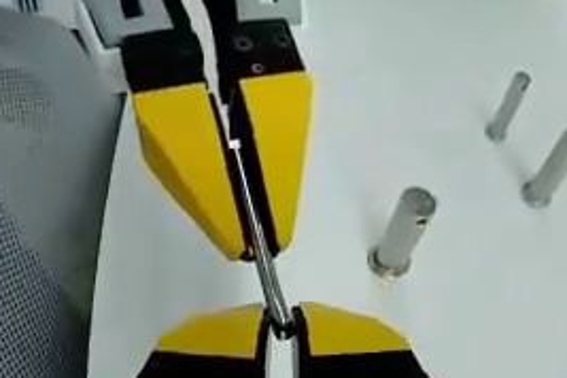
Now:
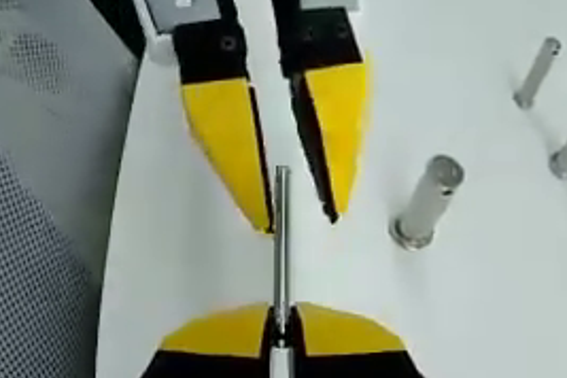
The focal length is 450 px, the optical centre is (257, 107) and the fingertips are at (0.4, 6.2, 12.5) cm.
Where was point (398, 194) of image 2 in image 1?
[374, 226]
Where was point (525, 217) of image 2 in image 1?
[499, 244]
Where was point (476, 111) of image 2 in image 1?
[449, 146]
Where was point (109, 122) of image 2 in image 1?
[93, 158]
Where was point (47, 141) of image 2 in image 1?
[34, 175]
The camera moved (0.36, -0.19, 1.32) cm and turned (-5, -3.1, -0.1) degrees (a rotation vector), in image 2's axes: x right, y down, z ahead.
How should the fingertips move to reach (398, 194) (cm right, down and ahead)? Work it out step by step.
Match in image 1: (374, 226)
Lens distortion: small
Without the rotation = (374, 226) rotated by (5, 3.1, 0.1) degrees = (398, 187)
Shift in y = 187 - 194 = -7 px, too small to triangulate
Depth ≈ 26.8 cm
Right of the camera ≈ 8.7 cm
Down from the camera ≈ 5.4 cm
Offset = (right, down, depth) - fingertips = (8.7, 5.4, 26.8) - (0.4, 6.2, 12.5) = (8.3, -0.8, 14.3) cm
Is that point where the fingertips would close? no
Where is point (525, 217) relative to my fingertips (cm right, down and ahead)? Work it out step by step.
Match in image 1: (499, 244)
Lens distortion: too large to triangulate
Depth ≈ 25.1 cm
Right of the camera ≈ 17.5 cm
Down from the camera ≈ 7.2 cm
Offset = (right, down, depth) - fingertips = (17.5, 7.2, 25.1) - (0.4, 6.2, 12.5) = (17.1, 1.0, 12.6) cm
Is that point where the fingertips would close? no
